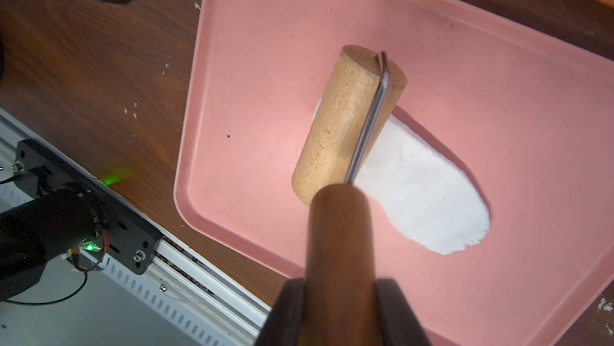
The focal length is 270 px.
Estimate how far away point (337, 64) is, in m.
0.142
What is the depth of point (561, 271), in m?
0.231
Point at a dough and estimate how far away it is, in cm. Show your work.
Position in the image: (429, 197)
Endpoints: (396, 228), (449, 161)
Apparent span = sqrt((449 - 396)^2 + (228 - 161)^2) = 85 px
Physical span: about 7.4 cm
Depth = focal length * physical span / apparent span = 270 * 7.4 / 85 = 23.5 cm
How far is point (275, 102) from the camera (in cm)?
24.6
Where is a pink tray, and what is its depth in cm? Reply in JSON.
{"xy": [572, 135], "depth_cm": 20.4}
